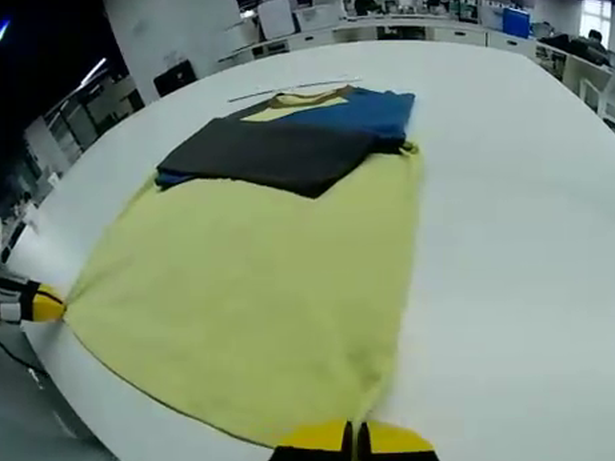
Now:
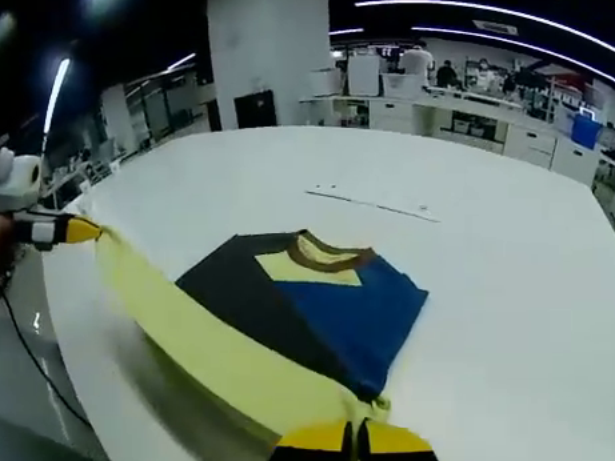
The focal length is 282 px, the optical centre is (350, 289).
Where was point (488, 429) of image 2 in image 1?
[468, 205]
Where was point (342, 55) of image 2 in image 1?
[253, 12]
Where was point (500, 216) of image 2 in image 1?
[428, 71]
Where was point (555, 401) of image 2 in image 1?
[539, 179]
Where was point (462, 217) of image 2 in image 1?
[387, 76]
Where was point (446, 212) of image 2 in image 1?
[370, 76]
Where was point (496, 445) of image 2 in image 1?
[486, 219]
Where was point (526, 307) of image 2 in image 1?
[471, 115]
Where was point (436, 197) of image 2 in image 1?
[359, 70]
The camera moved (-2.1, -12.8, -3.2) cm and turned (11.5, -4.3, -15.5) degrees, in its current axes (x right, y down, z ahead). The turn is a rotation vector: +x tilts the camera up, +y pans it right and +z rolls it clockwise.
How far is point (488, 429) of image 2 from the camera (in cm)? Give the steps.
Same point in image 1: (468, 205)
Lens distortion: too large to triangulate
Estimated depth ≈ 21.6 cm
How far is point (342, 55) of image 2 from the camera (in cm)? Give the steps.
Same point in image 1: (253, 12)
Lens distortion: too large to triangulate
Estimated depth ≈ 398.9 cm
